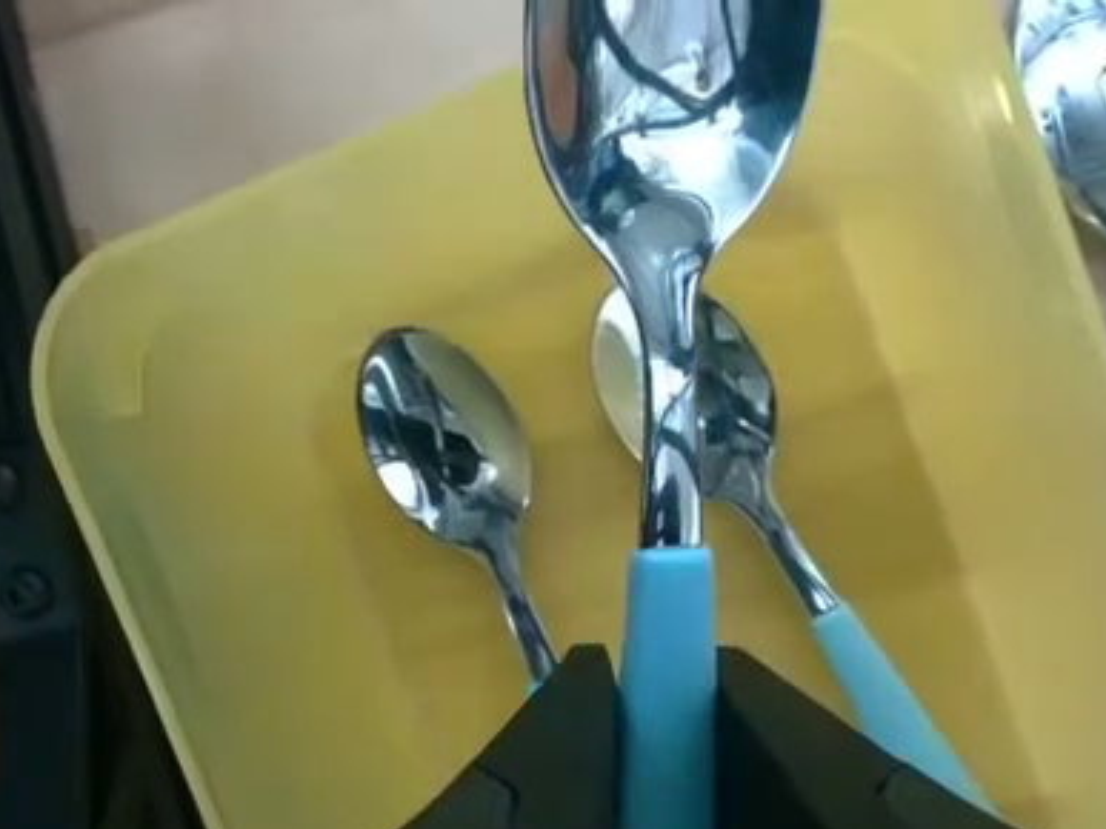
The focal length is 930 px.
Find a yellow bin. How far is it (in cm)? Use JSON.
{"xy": [327, 653], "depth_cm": 18.6}
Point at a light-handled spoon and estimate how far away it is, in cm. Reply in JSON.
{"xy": [435, 415], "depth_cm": 16.3}
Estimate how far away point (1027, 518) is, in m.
0.169
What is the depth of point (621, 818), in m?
0.085
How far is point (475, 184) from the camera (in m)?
0.174
